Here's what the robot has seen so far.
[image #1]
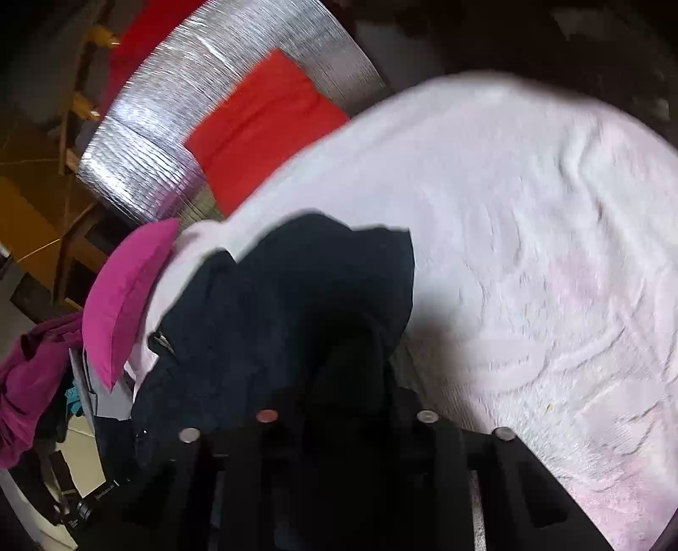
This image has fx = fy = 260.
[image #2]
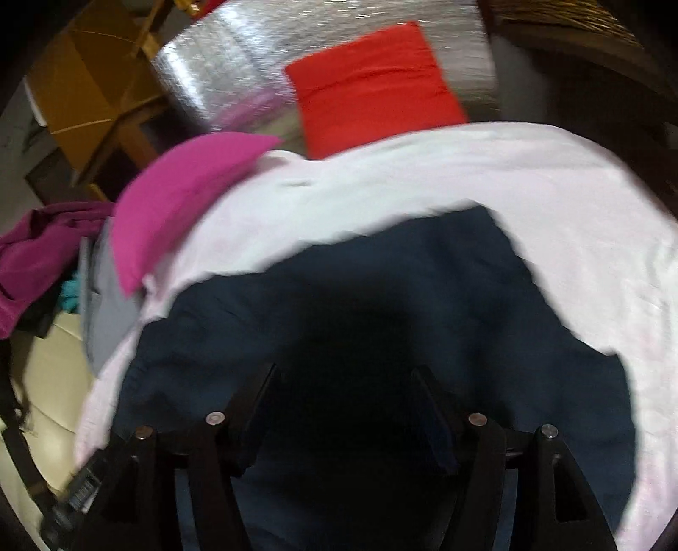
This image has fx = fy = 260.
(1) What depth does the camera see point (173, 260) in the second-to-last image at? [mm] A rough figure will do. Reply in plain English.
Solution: The camera's distance to point (173, 260) in the second-to-last image comes out to 460mm.
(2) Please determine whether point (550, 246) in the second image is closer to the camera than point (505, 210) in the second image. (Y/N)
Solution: Y.
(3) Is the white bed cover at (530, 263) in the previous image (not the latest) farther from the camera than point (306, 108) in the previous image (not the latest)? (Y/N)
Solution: N.
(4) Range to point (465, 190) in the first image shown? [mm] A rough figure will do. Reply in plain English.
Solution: The camera depth at point (465, 190) in the first image shown is 168mm.
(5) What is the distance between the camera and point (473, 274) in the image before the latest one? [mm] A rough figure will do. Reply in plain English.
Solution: Point (473, 274) in the image before the latest one is at a depth of 136mm.
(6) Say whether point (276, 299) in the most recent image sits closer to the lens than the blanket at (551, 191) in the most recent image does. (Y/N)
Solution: Y.
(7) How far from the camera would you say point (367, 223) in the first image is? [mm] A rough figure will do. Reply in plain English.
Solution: Along the camera's viewing axis, point (367, 223) in the first image is 213mm out.
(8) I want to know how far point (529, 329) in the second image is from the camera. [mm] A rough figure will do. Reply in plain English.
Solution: The camera depth at point (529, 329) in the second image is 120mm.
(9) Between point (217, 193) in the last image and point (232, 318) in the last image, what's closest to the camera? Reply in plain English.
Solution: Depth-wise, of point (217, 193) in the last image and point (232, 318) in the last image, the nearer is point (232, 318) in the last image.
